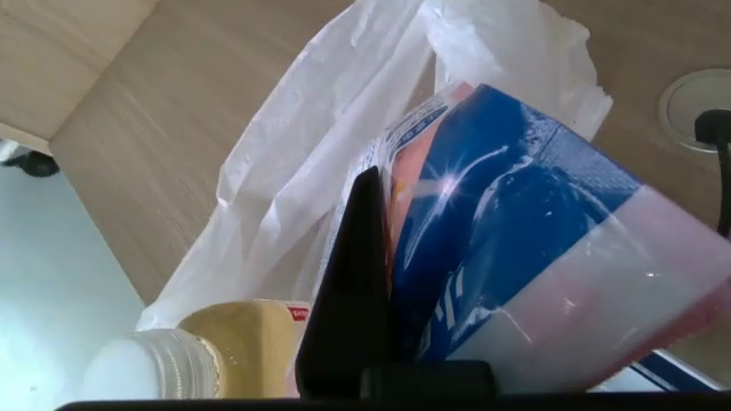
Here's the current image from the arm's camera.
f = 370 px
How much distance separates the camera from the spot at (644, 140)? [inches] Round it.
around 10 in
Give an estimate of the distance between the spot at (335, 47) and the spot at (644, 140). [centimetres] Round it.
around 21 cm
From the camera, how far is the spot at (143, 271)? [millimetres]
around 351 mm
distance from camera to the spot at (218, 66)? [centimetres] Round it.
around 41 cm
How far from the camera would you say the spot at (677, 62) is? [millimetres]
around 250 mm
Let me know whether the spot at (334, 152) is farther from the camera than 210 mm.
yes
